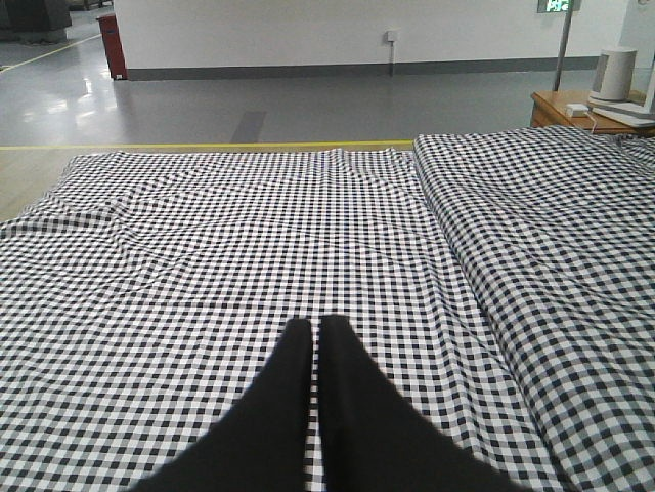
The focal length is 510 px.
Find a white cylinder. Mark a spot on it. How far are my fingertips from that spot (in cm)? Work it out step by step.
Where the fingertips would meet: pixel (317, 351), depth ≈ 12.0 cm
White cylinder: pixel (615, 69), depth ≈ 171.6 cm
Forward = object depth - fingertip depth = 171.6 - 12.0 = 159.6 cm
Right of the fingertips ≈ 100.2 cm
Down from the fingertips ≈ -55.4 cm
Distance = sqrt(forward^2 + right^2 + down^2) = sqrt(159.6^2 + 100.2^2 + (-55.4)^2) = 196.4 cm
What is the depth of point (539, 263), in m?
0.81
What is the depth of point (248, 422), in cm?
7.5
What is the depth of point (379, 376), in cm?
8.8
